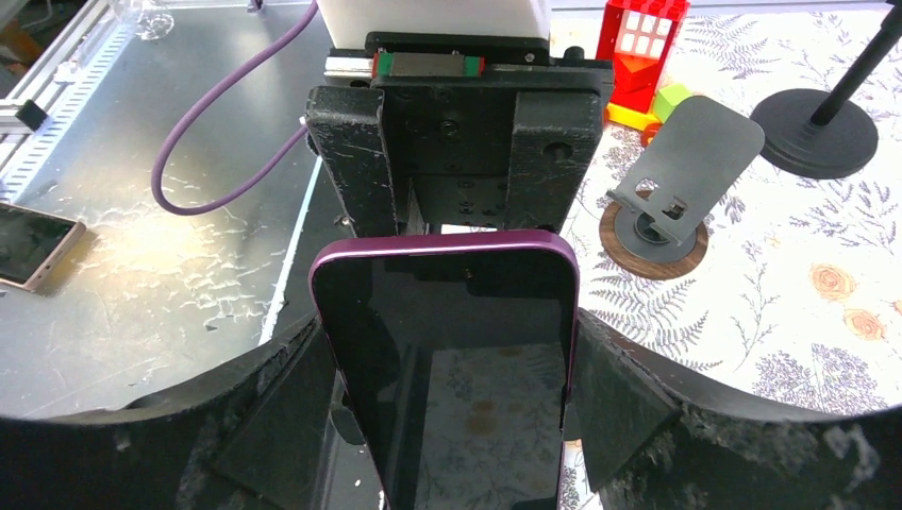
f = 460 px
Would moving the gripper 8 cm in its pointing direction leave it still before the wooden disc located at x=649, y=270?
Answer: yes
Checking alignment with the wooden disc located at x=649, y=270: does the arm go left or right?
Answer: For the wooden disc located at x=649, y=270, it's right.
